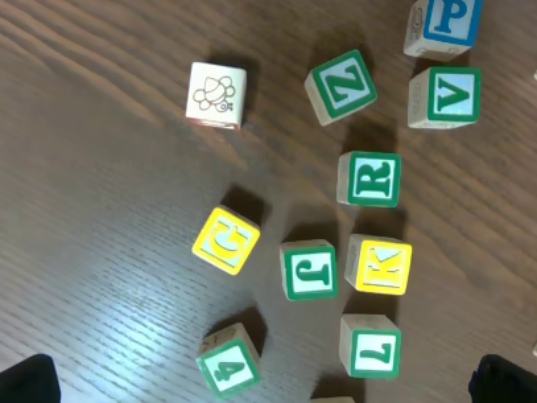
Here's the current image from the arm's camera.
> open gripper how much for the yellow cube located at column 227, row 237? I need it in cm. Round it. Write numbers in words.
Three centimetres
